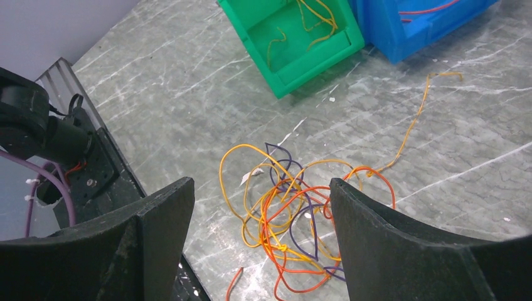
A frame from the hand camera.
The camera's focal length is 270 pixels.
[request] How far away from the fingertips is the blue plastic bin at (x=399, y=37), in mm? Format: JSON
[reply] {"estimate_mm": 220}
